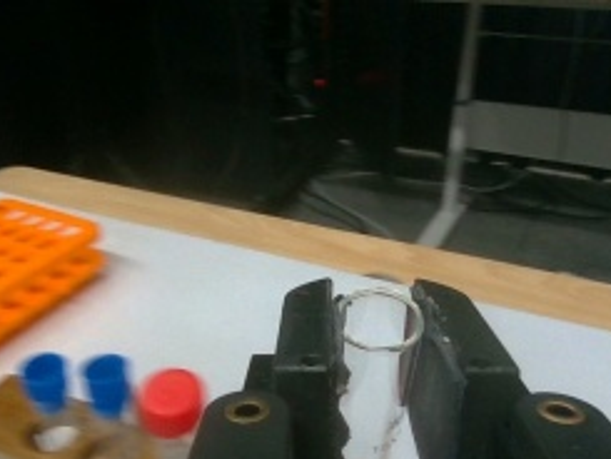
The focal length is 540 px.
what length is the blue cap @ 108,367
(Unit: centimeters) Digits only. 2.2
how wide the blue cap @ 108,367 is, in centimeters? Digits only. 1.3
